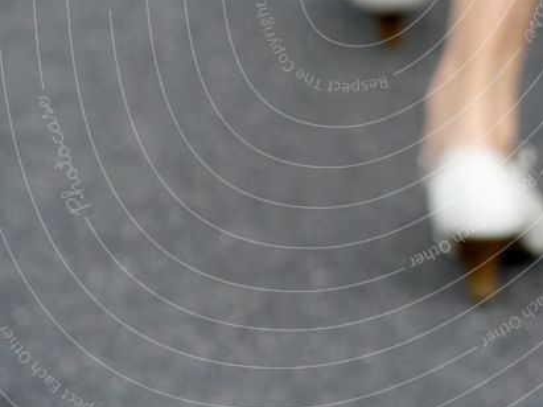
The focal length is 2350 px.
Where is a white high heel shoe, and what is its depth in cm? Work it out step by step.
Location: (488, 210)
Opposite edges: (463, 147), (497, 287)
Span in the image = sqrt((497 - 463)^2 + (287 - 147)^2) = 144 px
Actual span ≈ 10.5 cm
Depth = focal length * actual span / span in the image = 2350 * 10.5 / 144 = 171.4 cm
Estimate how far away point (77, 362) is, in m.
1.680
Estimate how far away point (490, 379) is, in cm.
167.3
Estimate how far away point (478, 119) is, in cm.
171.8
